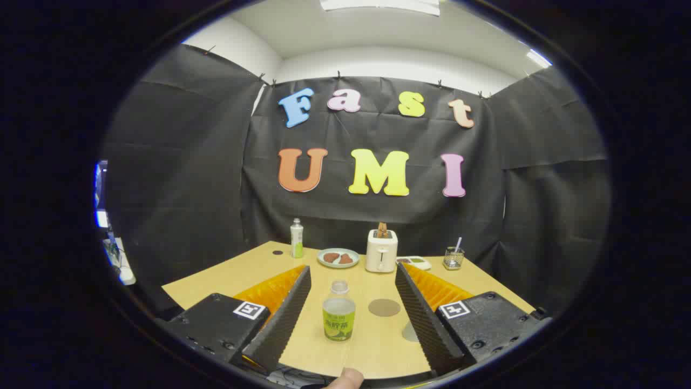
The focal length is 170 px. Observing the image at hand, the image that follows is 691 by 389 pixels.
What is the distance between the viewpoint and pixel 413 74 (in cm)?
95.9

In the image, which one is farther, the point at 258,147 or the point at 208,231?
the point at 258,147

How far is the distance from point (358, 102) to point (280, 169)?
0.72 m

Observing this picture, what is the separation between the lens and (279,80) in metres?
1.05

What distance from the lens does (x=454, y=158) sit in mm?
915

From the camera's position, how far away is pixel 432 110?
0.95 metres

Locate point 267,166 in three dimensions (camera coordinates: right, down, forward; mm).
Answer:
(-532, -233, 1007)

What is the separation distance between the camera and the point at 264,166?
1004mm

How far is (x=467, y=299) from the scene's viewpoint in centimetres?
6.4

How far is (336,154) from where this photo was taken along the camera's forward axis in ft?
3.30

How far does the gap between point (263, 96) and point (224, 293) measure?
144.4 cm

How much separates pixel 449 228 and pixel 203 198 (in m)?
1.43

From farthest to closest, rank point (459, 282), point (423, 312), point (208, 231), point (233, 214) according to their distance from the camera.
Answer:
point (233, 214), point (208, 231), point (459, 282), point (423, 312)

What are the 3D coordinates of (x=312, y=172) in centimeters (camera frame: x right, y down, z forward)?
(-22.7, -17.5, 100.5)

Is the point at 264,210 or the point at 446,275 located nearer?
the point at 446,275

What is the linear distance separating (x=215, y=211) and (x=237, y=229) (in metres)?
0.22

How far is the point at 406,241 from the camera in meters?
0.93

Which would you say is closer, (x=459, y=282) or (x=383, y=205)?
(x=459, y=282)

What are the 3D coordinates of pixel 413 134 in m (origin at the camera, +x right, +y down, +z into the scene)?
(0.390, -0.455, 0.968)

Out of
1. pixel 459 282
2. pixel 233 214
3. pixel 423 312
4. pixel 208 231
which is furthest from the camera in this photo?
pixel 233 214

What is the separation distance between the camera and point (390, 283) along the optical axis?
0.57m

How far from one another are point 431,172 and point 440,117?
1.566 ft

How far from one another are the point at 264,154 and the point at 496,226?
1.66 meters
